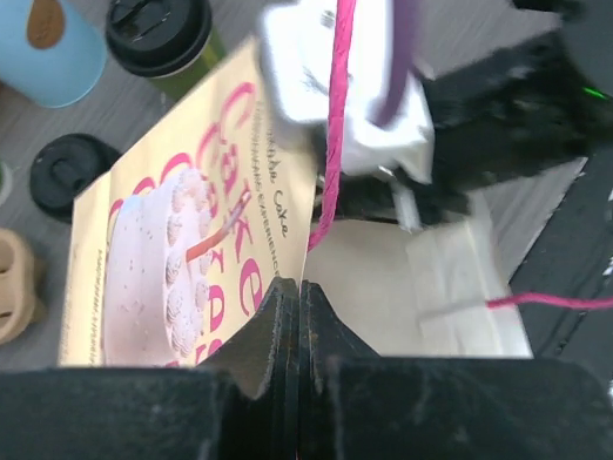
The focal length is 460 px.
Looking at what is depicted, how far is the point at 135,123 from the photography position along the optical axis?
0.48 meters

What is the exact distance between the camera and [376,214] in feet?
0.64

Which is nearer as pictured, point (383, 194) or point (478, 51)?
point (383, 194)

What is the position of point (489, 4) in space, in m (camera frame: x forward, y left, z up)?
(0.430, -0.172, 0.213)

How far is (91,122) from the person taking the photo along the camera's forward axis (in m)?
0.49

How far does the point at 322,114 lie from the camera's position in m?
0.14

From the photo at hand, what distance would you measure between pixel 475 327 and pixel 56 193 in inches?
14.87

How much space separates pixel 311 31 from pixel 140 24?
10.66 inches

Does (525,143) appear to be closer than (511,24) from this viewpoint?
Yes

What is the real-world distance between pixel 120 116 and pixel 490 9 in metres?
0.38

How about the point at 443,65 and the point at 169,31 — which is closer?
the point at 169,31

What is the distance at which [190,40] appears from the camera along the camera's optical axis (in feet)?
1.15

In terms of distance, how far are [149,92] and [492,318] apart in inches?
15.76

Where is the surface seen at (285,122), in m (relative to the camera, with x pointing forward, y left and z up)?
(0.137, 0.006, 0.032)

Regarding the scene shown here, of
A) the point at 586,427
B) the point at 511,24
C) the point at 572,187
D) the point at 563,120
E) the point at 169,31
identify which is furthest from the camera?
the point at 511,24

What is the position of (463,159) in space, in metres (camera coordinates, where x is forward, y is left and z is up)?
(0.196, -0.067, 0.030)

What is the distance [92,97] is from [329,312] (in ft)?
1.57

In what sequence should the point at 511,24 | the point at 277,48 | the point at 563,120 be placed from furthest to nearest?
the point at 511,24, the point at 563,120, the point at 277,48

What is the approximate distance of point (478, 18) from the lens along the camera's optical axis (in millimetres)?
430

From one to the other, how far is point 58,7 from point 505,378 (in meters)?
0.52

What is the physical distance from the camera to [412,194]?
0.618 ft

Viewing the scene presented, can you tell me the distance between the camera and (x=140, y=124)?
1.559 feet

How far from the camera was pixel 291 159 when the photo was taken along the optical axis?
0.16 m
